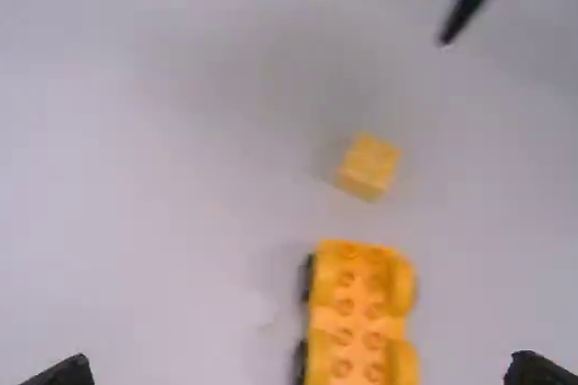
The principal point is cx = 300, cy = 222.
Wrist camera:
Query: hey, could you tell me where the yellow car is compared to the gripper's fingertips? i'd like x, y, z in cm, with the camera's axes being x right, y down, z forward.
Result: (2.9, 3.8, 12.0)
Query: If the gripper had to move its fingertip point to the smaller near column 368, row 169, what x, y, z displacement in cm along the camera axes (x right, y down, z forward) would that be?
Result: (4.3, -6.9, 18.3)
